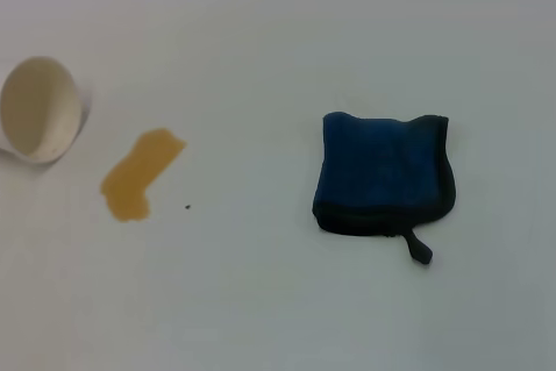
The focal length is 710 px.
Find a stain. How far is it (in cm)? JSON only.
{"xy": [139, 173], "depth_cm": 61.8}
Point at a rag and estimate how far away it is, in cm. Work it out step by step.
Location: (383, 173)
Endpoints: (319, 175), (454, 193)
Size in the image = sqrt((454 - 319)^2 + (193 - 175)^2) = 136 px
Real size ≈ 11.3 cm
Distance = focal length * real size / size in the image = 710 * 11.3 / 136 = 59.0 cm
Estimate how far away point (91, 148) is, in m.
0.636
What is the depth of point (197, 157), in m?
0.625
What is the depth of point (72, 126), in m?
0.648
